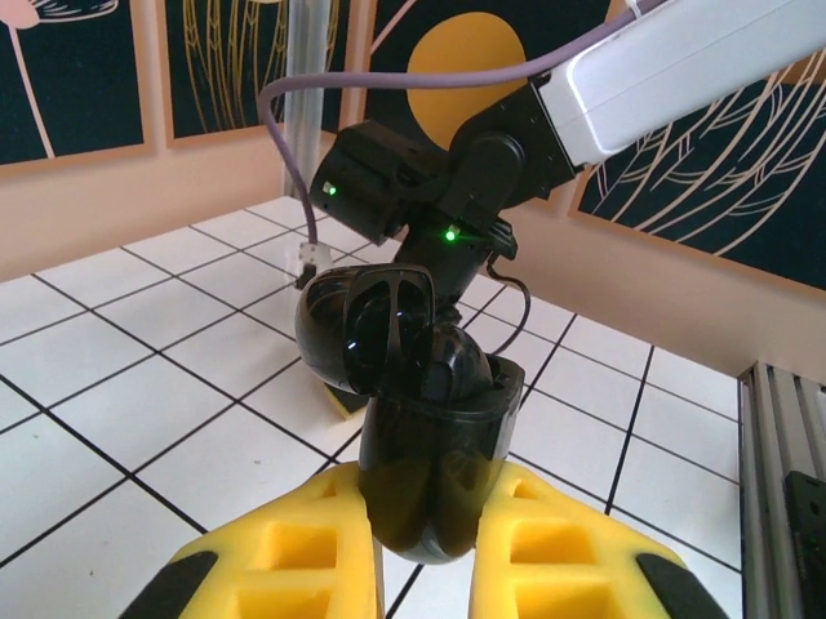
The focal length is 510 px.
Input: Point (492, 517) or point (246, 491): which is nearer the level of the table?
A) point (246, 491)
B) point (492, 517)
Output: A
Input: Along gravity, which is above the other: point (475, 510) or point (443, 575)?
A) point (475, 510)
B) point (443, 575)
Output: A
